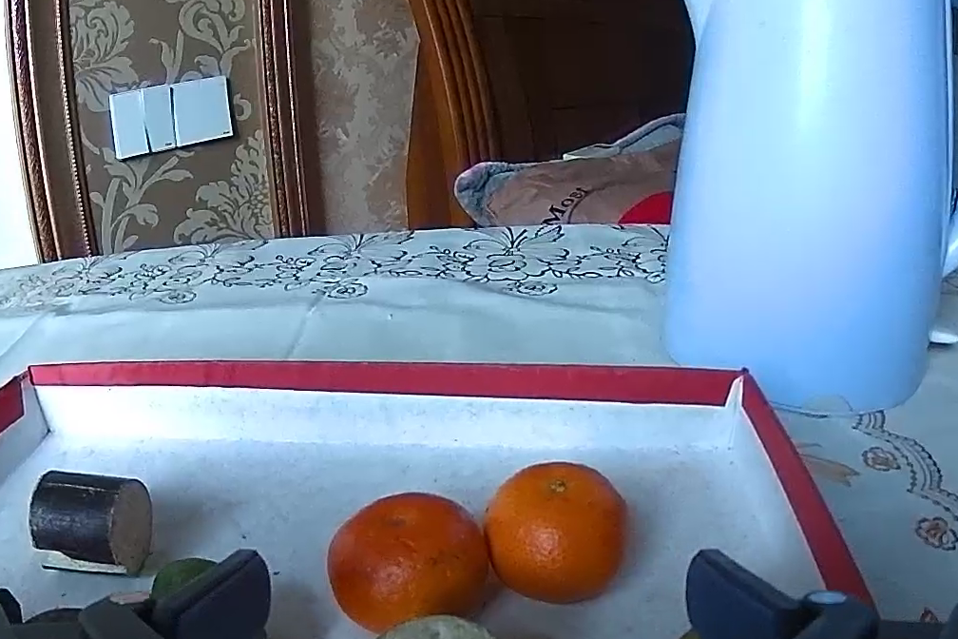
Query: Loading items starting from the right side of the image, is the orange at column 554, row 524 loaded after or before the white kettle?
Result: after
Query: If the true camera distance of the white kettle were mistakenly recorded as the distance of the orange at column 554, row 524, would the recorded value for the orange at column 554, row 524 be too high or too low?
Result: too high
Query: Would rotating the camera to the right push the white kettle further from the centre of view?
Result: no
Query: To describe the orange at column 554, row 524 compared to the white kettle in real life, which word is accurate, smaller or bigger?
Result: smaller
